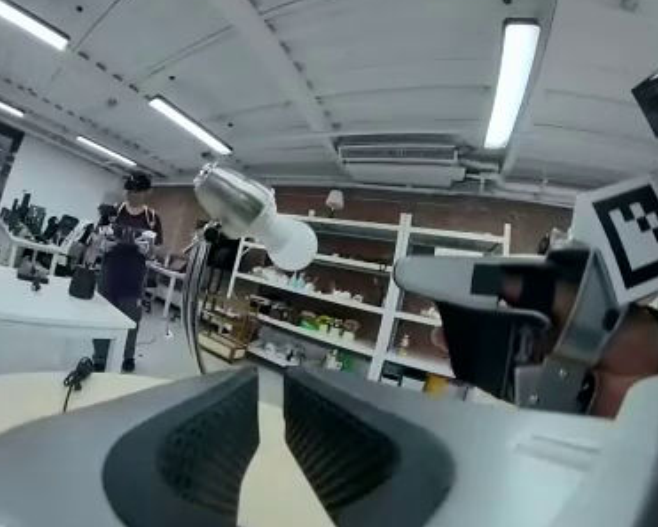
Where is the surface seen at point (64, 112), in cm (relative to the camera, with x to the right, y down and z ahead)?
(-431.3, -252.5, 266.9)

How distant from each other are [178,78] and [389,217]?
3087mm

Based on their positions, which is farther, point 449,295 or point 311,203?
point 311,203

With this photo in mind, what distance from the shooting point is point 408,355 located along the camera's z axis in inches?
110.59

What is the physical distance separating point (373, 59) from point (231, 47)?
122.4cm

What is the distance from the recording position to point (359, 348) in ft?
9.300

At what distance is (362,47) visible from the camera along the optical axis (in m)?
1.726

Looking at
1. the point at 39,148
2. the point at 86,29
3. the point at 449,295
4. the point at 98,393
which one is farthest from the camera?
the point at 39,148

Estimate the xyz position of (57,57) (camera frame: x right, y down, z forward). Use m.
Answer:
(-2.965, -2.359, 1.507)

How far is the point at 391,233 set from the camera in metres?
3.020

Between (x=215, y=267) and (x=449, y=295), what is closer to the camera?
(x=449, y=295)

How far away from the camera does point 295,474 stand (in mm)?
469

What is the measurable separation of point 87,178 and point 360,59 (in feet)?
18.201

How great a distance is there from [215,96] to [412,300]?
133.02 inches

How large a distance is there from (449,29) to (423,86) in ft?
2.058

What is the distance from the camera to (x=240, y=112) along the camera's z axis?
113.21 inches

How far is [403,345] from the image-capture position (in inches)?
106.83

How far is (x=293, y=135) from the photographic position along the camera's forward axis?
289.4cm

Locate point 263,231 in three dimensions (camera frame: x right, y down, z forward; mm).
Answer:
(-59, -29, 234)

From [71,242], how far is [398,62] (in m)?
4.523

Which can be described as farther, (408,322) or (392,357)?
(408,322)

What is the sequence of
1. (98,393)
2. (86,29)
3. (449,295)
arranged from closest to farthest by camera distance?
(449,295) < (98,393) < (86,29)

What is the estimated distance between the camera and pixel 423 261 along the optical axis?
174mm
